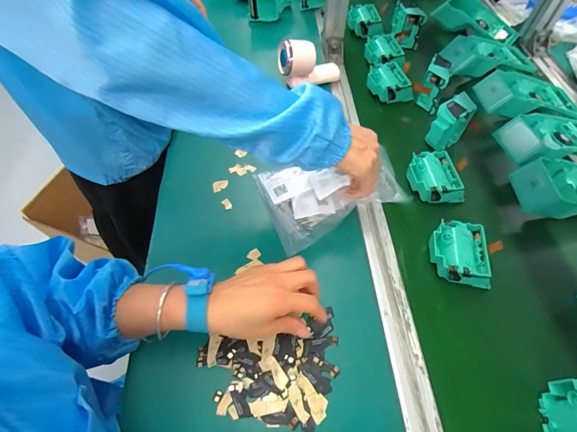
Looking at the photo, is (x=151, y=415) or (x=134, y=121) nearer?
(x=151, y=415)

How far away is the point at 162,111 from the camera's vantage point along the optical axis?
304 mm

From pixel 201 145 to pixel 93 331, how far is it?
319mm

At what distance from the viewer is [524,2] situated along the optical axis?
797 millimetres

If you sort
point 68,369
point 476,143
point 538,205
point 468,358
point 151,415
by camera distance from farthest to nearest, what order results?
point 476,143
point 538,205
point 468,358
point 151,415
point 68,369

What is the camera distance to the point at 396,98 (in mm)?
627

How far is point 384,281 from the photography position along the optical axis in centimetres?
42.8

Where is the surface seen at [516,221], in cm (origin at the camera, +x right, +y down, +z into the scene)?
(34.4, 0.9, 49.5)

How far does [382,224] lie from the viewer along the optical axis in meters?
0.474

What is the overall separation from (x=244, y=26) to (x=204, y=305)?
2.434ft

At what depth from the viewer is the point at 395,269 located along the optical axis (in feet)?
1.439

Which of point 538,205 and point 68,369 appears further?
point 538,205

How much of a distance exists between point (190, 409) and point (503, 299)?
0.403 m

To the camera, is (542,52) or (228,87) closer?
(228,87)

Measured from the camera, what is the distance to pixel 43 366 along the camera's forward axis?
0.763 ft

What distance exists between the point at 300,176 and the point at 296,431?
32.1cm

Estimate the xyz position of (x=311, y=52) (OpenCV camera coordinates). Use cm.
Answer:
(4.2, -29.8, 59.6)

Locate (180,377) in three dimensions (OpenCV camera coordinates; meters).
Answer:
(-0.122, 0.182, 0.371)

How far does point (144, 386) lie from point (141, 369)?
19 mm

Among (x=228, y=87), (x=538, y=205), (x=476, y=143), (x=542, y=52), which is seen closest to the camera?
(x=228, y=87)

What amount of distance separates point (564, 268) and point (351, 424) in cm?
35.7

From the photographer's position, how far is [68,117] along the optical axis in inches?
17.59

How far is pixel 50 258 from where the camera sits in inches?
13.38
